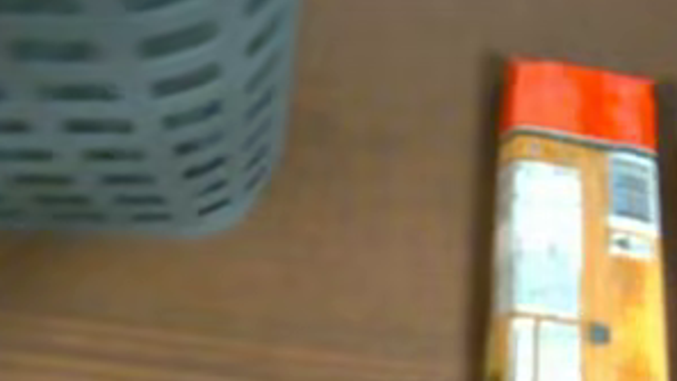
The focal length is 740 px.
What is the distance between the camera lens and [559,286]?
1.139 ft

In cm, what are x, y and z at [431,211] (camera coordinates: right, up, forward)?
(5.0, -1.1, 39.9)

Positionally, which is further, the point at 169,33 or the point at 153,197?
the point at 153,197

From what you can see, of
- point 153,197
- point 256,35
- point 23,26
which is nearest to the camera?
point 23,26

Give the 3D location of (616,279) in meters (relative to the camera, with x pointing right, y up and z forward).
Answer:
(0.133, -0.042, 0.352)

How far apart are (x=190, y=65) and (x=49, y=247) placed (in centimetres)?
20.6

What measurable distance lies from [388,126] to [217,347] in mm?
156

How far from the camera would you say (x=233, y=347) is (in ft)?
1.189

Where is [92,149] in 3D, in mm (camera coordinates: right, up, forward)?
(-87, 14, 263)

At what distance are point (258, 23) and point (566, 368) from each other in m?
0.207

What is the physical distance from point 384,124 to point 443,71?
0.169 feet

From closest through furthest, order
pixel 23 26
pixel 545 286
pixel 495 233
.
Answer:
pixel 23 26 → pixel 545 286 → pixel 495 233

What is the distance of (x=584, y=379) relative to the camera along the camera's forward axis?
327mm

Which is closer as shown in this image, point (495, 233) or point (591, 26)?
point (495, 233)

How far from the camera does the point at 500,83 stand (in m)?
0.438

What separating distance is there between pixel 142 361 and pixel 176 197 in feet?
0.318

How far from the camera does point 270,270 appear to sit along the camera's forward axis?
0.381 metres

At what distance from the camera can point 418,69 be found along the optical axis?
1.445 ft

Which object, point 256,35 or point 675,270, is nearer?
point 256,35

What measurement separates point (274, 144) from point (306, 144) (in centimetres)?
7.5

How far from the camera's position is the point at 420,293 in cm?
37.8

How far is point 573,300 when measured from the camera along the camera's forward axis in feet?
1.128

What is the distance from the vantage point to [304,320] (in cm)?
37.0
